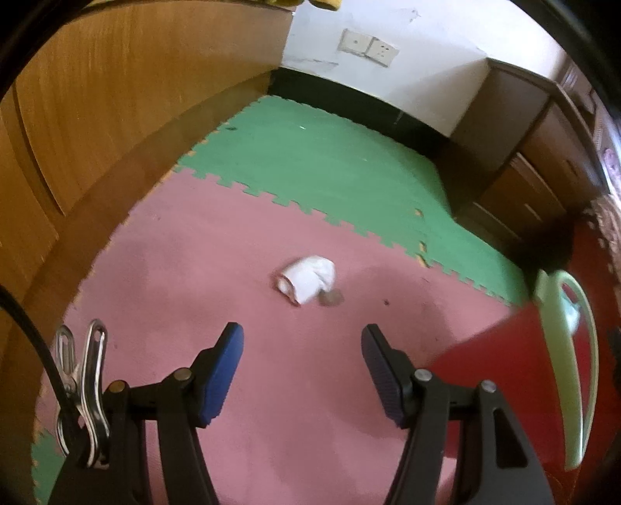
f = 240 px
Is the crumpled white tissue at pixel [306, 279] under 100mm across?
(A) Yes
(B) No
A
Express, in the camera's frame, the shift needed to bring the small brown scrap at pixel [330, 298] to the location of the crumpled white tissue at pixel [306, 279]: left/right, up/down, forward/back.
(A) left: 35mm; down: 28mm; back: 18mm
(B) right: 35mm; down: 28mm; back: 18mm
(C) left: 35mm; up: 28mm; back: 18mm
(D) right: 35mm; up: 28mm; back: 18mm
C
